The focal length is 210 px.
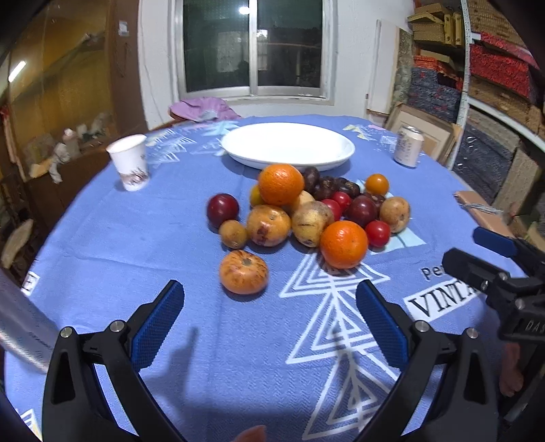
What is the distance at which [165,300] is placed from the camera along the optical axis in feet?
0.278

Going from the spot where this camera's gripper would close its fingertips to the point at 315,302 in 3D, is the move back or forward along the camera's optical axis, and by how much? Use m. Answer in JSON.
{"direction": "forward", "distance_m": 0.037}

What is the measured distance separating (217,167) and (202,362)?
32.1cm

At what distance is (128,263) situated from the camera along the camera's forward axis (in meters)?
0.193

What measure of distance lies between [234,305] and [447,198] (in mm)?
423

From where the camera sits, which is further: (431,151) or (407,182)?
(431,151)

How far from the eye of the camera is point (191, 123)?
1.083 m

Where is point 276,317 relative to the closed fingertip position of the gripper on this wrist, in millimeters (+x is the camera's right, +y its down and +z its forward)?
(6, 41, 27)

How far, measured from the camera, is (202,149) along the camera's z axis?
0.440 m

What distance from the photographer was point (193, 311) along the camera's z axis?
15.8cm

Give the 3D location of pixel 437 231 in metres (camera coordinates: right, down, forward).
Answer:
(0.244, 0.010, 0.232)

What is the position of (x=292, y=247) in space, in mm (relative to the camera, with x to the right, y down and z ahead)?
(24, 25, 218)

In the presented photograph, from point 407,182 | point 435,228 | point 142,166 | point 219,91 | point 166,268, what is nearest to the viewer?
point 166,268

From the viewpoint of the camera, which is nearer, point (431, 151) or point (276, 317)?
point (276, 317)

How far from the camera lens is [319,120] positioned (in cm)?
63.9

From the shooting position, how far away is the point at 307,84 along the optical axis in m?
1.347

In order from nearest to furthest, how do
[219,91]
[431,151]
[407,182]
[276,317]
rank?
[276,317] → [407,182] → [431,151] → [219,91]

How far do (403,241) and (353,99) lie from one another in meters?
1.560

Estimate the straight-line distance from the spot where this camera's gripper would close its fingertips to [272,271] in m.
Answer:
0.065

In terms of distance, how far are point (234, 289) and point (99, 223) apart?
0.808 feet

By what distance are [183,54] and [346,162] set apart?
60.03 inches

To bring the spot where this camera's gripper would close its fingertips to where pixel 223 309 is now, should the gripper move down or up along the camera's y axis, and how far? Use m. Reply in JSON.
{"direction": "down", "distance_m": 0.037}

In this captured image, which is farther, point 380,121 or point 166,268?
point 380,121

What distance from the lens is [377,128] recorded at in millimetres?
613

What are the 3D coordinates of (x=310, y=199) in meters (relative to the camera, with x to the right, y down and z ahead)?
(0.048, -0.029, 0.241)

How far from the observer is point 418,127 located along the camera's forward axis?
1066 millimetres

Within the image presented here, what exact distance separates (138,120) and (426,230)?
1.584 meters
